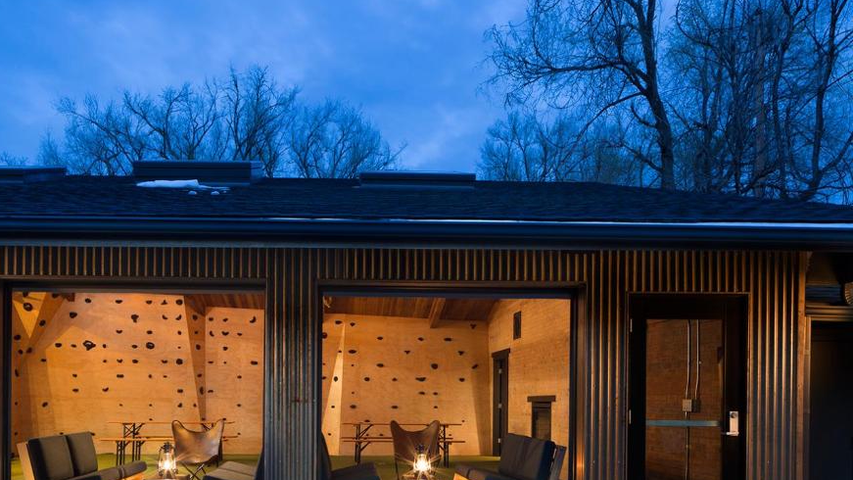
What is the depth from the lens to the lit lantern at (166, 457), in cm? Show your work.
Opposite edges: (167, 441), (167, 478)
Actual size parallel to the image plane ≈ 37.8 cm
Size in the image = 478 − 441 = 37 px
Focal length ≈ 820 px
Distance = focal length × actual size / size in the image = 820 × 37.8 / 37 = 837.7 cm
